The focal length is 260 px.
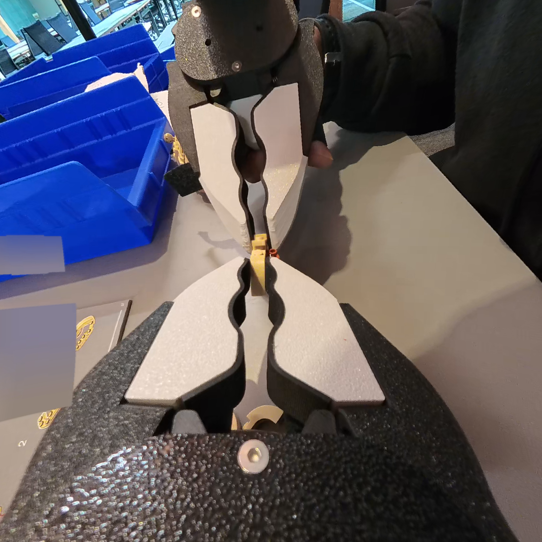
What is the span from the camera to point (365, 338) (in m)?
0.081

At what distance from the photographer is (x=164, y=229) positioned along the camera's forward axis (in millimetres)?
288

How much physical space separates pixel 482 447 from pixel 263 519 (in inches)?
5.55

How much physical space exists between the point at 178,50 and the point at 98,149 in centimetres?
29.7

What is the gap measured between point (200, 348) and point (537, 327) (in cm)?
19.0

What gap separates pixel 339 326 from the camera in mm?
85

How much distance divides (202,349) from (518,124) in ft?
0.750

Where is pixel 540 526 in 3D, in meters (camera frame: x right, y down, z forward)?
(0.110, 0.106, 0.107)

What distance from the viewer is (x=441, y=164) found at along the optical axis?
26.6 centimetres

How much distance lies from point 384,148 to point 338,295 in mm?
194

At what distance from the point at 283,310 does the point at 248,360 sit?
9.9 centimetres

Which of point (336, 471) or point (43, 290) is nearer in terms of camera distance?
point (336, 471)

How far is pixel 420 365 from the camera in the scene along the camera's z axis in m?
0.153

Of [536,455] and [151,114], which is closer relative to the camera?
[536,455]

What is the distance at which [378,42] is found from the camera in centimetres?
25.4

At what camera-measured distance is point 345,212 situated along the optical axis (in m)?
0.244

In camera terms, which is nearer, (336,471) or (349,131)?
(336,471)

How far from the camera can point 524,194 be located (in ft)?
0.568

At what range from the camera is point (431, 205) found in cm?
22.8

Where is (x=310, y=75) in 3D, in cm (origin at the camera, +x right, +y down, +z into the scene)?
(2.1, -10.8, 15.0)

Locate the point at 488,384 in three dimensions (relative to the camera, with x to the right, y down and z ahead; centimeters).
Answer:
(11.5, 6.1, 14.1)

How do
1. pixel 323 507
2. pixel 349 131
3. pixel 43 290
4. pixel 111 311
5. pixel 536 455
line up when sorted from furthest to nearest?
pixel 349 131 > pixel 43 290 > pixel 111 311 > pixel 536 455 > pixel 323 507

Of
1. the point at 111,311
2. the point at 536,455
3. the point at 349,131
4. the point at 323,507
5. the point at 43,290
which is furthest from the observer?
the point at 349,131
